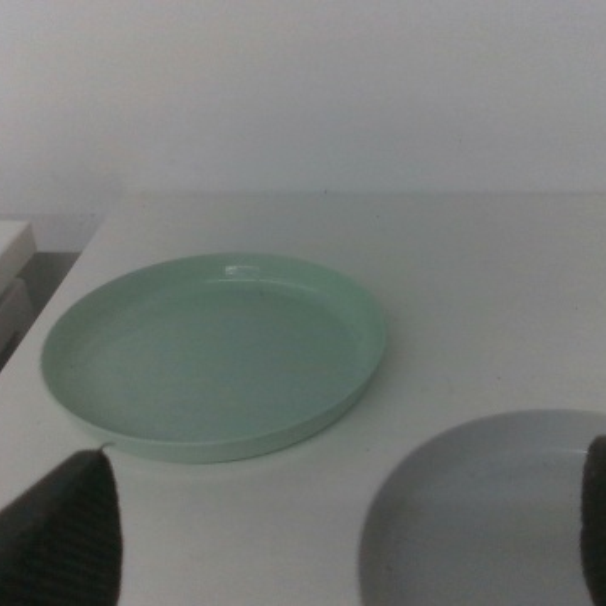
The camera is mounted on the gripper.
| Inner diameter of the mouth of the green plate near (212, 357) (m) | 0.185 |
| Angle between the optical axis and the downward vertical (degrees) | 58 |
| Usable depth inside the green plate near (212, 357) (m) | 0.015 |
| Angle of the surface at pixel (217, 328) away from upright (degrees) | 90 |
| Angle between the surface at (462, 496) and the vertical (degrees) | 89 |
